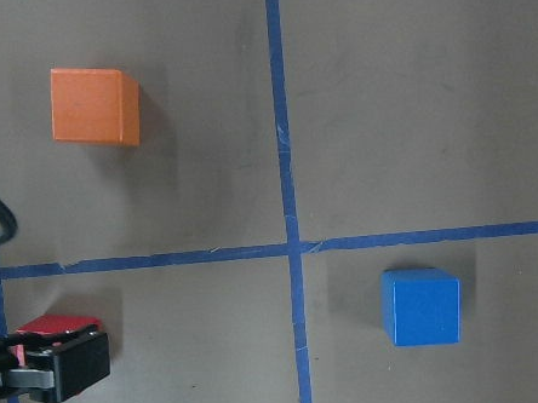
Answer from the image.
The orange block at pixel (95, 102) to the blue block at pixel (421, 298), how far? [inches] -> 10.6
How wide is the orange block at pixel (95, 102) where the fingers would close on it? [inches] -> 2.4
